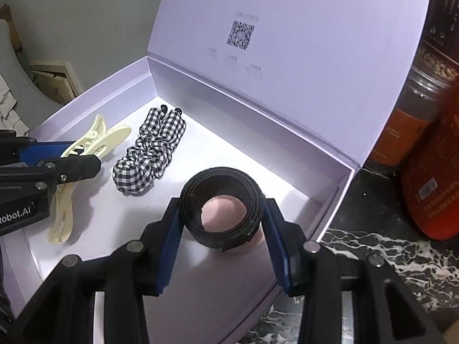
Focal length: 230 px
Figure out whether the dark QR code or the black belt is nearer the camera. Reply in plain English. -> In this photo, of the black belt and the dark QR code, the one closer to the camera is the black belt.
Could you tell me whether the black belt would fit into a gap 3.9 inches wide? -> yes
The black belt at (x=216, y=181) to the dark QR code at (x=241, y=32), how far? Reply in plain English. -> The direct distance between the black belt at (x=216, y=181) and the dark QR code at (x=241, y=32) works out to 4.1 inches.
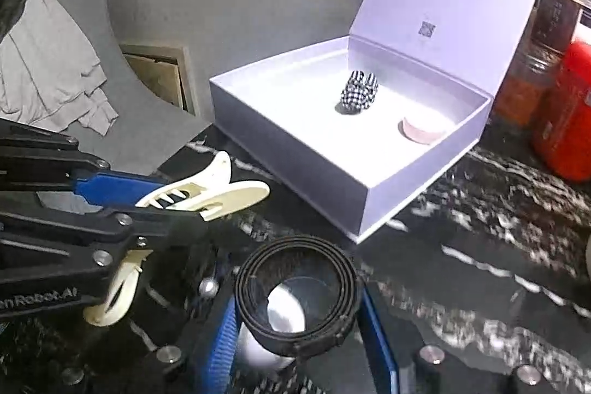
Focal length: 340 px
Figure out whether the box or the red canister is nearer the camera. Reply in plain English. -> In this photo, of the red canister and the box, the one closer to the camera is the red canister.
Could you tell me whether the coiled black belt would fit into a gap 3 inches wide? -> yes
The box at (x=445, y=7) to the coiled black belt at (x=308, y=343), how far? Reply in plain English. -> The direct distance between the box at (x=445, y=7) and the coiled black belt at (x=308, y=343) works out to 16.0 inches.
